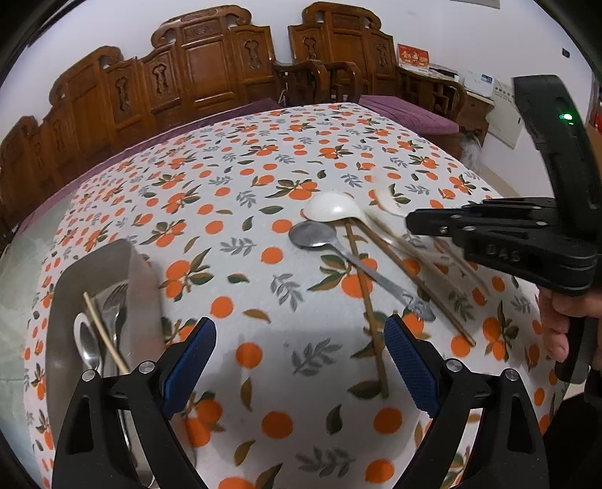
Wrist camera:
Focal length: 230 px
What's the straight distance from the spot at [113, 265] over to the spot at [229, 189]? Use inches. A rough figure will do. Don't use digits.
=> Seven inches.
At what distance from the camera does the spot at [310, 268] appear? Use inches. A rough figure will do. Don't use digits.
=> Eight inches.
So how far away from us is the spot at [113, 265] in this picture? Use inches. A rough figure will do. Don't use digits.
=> Seven inches.
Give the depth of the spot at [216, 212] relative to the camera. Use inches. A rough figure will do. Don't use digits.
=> Ten inches.
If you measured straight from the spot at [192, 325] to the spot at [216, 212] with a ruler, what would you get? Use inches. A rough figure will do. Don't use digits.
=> Six inches.
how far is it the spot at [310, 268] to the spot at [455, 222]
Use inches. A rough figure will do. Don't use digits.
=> Five inches.
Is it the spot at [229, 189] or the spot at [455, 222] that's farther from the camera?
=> The spot at [229, 189].
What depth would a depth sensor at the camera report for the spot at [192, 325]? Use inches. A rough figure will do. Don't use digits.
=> Seven inches.
